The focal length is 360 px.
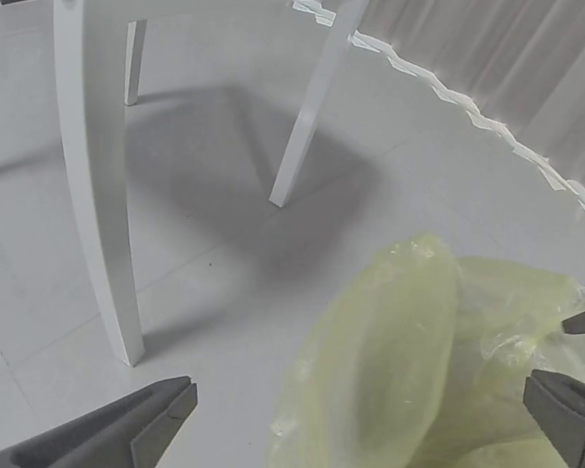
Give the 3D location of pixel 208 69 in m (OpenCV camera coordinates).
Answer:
(-0.218, -0.403, 0.843)

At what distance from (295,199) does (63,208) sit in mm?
369

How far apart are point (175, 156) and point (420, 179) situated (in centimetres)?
53.8

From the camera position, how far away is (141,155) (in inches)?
23.21

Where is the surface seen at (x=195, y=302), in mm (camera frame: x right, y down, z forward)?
(-123, 87, 455)

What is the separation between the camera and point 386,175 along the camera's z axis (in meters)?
0.767

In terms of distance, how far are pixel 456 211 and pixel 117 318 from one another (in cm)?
71.4

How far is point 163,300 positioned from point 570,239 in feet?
3.465

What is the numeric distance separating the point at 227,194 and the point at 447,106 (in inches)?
40.53

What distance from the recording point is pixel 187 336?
0.424m

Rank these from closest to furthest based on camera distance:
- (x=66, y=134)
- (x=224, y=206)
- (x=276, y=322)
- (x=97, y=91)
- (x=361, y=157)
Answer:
(x=97, y=91)
(x=66, y=134)
(x=276, y=322)
(x=224, y=206)
(x=361, y=157)

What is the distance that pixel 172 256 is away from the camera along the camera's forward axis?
48.8 centimetres

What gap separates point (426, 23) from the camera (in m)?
1.216

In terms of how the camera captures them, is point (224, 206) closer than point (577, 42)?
Yes

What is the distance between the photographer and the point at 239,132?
0.712 metres

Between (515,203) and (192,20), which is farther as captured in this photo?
(192,20)

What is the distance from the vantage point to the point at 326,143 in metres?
0.778

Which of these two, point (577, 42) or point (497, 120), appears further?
point (497, 120)

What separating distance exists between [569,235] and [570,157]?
39.4 cm

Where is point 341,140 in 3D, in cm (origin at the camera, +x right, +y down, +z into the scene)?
(11.1, -21.8, 81.1)

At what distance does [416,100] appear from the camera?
1145mm

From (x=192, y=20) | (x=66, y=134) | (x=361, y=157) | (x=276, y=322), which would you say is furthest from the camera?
(x=192, y=20)

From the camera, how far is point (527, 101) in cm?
109.0
